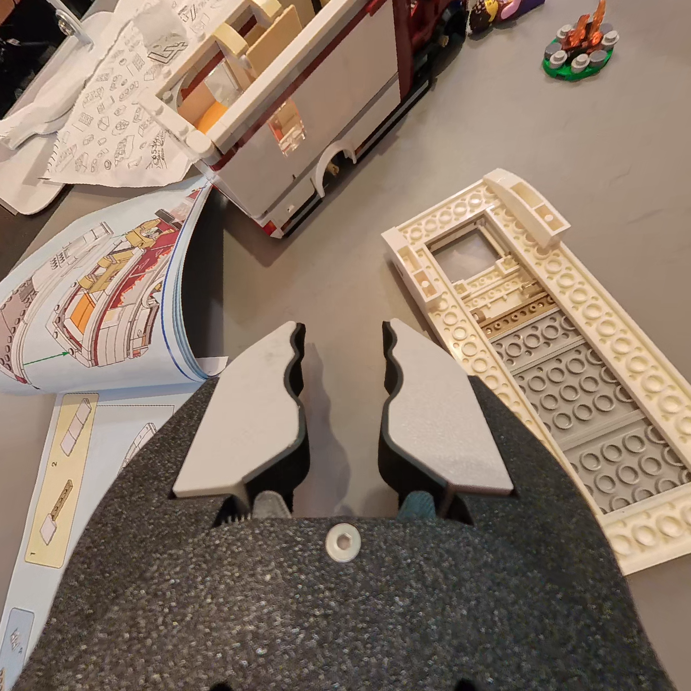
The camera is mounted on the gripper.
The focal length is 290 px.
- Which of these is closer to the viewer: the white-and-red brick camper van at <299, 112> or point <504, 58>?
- The white-and-red brick camper van at <299, 112>
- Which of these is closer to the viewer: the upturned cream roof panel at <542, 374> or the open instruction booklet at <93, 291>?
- The upturned cream roof panel
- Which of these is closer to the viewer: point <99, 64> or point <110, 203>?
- Point <110, 203>
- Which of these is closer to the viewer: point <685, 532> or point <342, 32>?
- Point <685, 532>
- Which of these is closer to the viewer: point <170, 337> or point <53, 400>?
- Point <170, 337>
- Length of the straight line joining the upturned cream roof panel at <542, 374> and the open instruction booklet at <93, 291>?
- 21.9 centimeters
